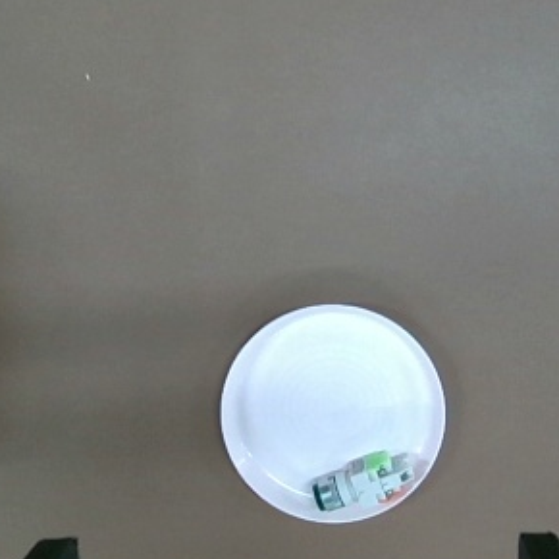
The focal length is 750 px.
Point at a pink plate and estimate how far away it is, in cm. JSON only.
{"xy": [288, 392], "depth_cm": 62.5}
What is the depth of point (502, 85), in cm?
59.5
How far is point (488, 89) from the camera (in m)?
0.595
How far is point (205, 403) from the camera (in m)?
0.628
